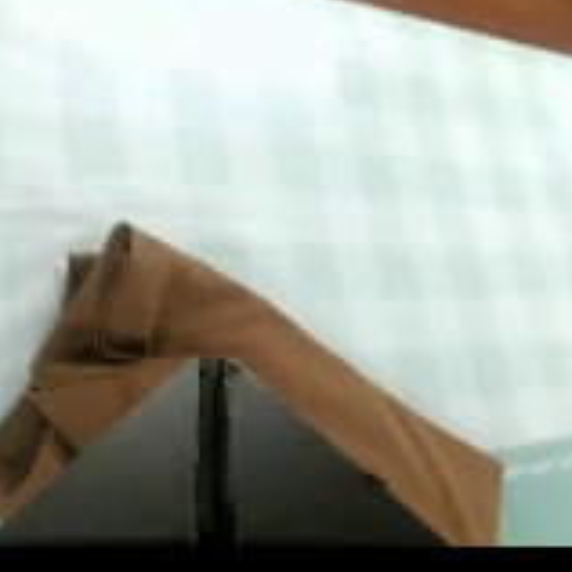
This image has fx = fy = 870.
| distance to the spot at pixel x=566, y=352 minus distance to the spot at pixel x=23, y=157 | 23.4cm. |
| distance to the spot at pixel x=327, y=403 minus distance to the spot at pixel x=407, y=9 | -22.9cm. |
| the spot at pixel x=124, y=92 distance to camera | 53.6cm. |
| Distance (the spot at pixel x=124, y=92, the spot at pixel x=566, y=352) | 41.0cm. |
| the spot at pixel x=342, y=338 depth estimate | 58.2cm. |
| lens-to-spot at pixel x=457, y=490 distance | 55.6cm. |
